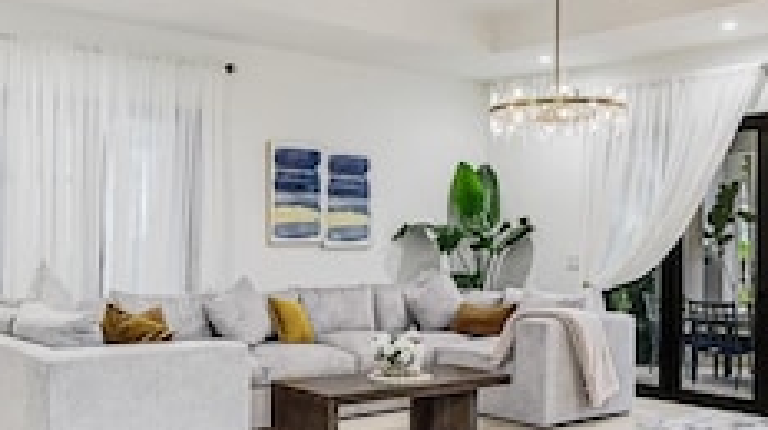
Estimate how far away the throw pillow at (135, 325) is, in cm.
493.0
